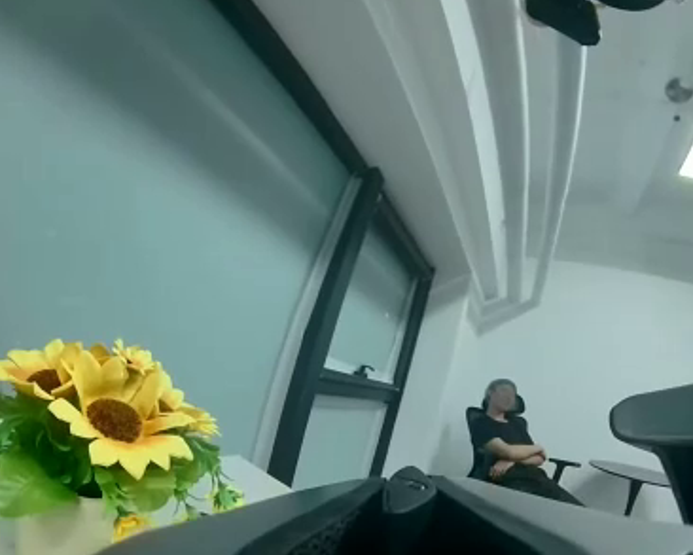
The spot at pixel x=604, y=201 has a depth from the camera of 2.202 meters.
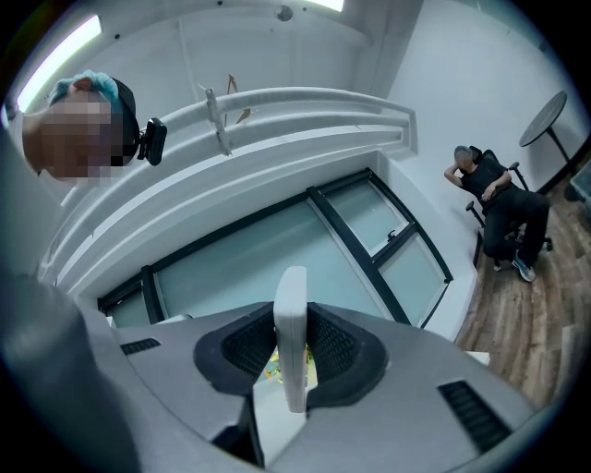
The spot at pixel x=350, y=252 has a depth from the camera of 1.103 meters.
